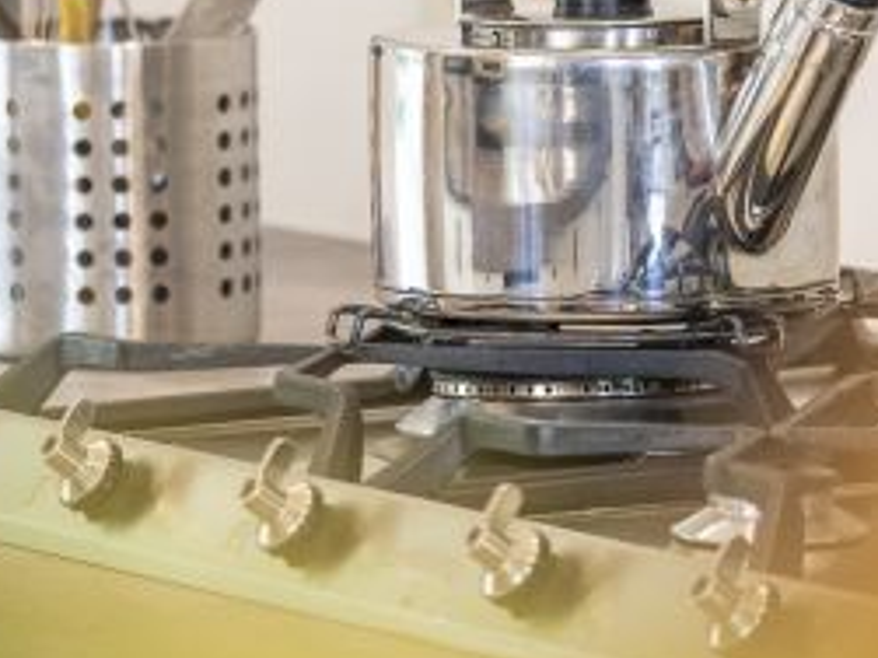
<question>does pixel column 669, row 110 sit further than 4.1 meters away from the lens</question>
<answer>no</answer>
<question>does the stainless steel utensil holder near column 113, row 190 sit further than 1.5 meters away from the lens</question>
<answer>yes</answer>
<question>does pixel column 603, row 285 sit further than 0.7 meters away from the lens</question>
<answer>yes</answer>
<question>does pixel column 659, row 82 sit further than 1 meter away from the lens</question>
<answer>yes</answer>
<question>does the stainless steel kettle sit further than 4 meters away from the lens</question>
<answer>no</answer>
